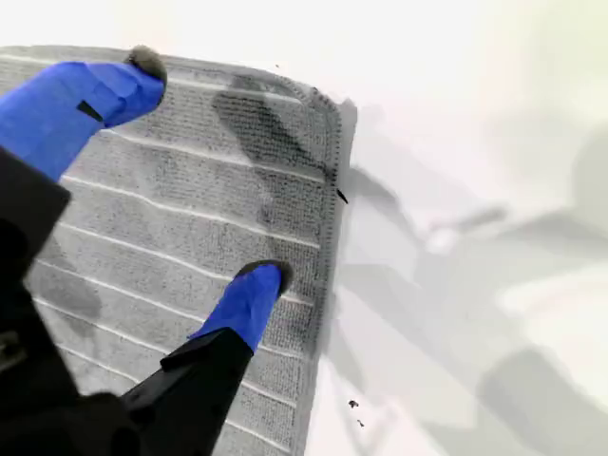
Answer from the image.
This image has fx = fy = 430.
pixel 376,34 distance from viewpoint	5.2 inches.
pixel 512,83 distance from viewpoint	4.7 inches.
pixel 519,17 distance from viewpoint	4.5 inches.
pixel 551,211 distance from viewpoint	4.9 inches.
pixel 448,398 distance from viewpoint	6.3 inches.
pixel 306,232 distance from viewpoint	6.2 inches.
